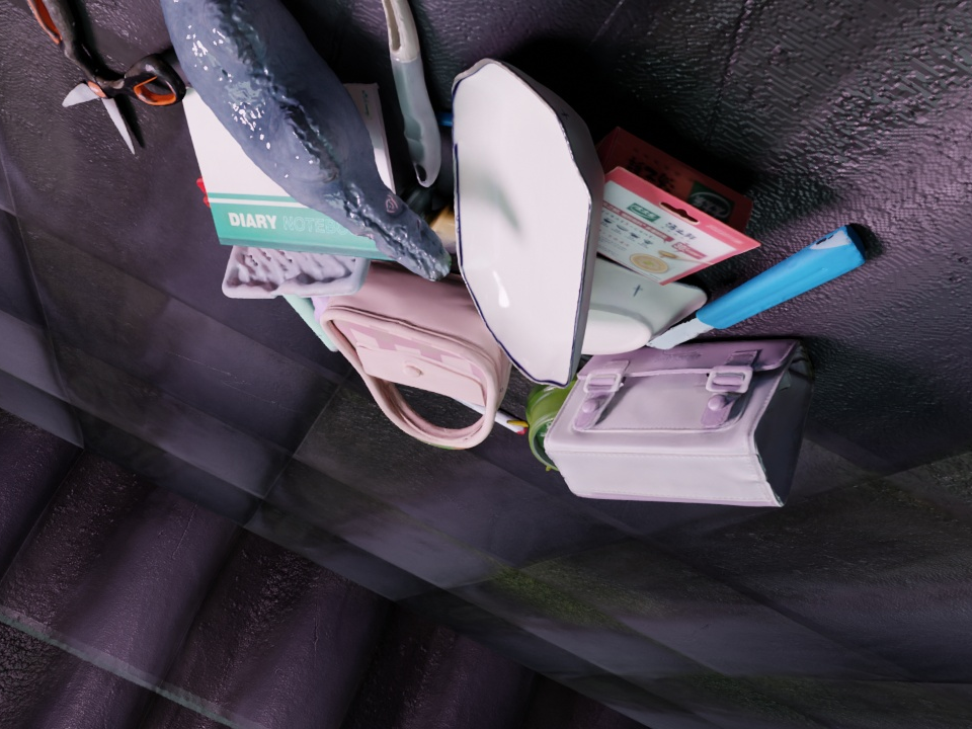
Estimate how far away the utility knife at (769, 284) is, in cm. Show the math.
Edges: (649, 347), (861, 241)
Actual span parallel to the image plane ≈ 18.3 cm
Span in pixels = √((861 - 649)² + (347 - 241)²) = 237 px
Focal length ≈ 930 px
Distance from the camera = focal length × actual span / span in pixels = 930 × 18.3 / 237 = 71.8 cm
